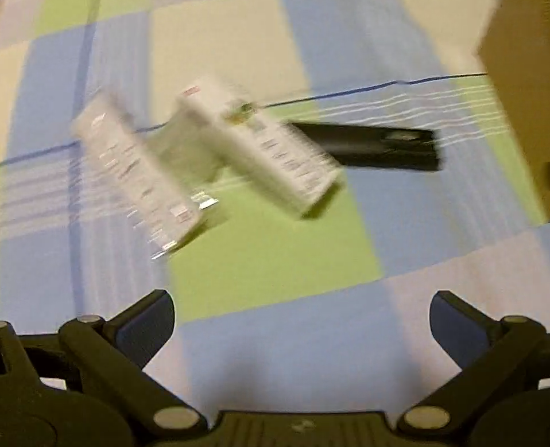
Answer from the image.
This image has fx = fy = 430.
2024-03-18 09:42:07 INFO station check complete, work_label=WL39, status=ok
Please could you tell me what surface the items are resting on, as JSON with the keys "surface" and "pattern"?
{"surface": "cloth", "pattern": "checked"}

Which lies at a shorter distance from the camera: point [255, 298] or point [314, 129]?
point [255, 298]

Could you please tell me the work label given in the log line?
WL39

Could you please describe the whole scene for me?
A few small oblong items, including a white box with printing on it, a clear wrapped packet and a dark slim object, lie close together on a checked cloth in blue, green and cream. The two dark fingers of a gripper reach in from the bottom corners. Part of a brown object is visible at the right edge.

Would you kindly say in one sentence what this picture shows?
It shows a robot gripper's view of a small white box, a clear wrapped packet and a black oblong object lying on a patterned cloth.

